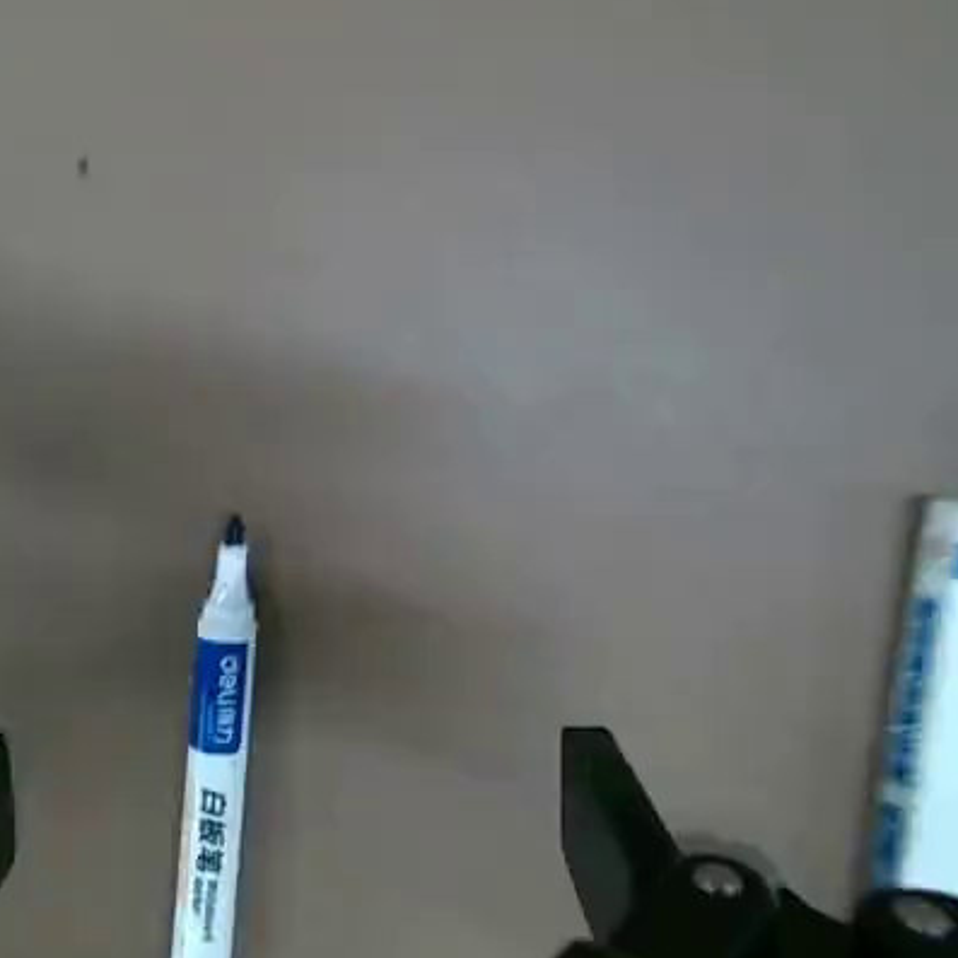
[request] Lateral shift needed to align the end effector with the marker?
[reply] Left by 2.4 centimeters.
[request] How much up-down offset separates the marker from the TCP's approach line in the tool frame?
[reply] Down by 4.3 centimeters.
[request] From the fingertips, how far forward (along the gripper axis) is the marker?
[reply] 6.9 centimeters.
